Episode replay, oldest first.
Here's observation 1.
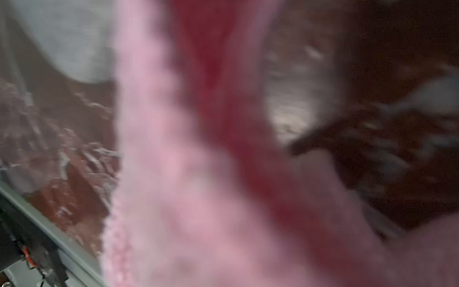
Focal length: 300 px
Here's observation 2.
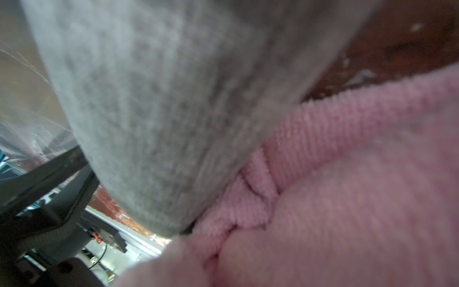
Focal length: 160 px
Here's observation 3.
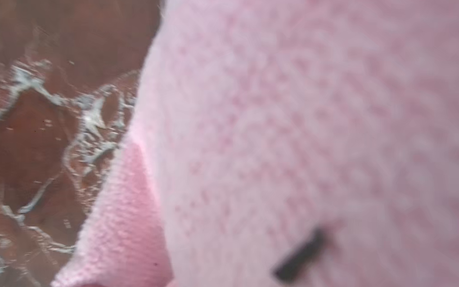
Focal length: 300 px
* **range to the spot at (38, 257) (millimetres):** 244
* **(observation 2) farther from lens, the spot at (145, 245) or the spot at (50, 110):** spot at (145, 245)
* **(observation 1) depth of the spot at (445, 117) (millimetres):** 64
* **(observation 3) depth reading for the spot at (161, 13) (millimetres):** 202
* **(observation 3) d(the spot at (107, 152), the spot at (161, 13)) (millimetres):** 95
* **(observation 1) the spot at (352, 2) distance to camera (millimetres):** 68
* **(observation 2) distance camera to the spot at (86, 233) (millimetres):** 310
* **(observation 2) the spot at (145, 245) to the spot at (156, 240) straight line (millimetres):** 47
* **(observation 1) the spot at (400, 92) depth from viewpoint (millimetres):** 67
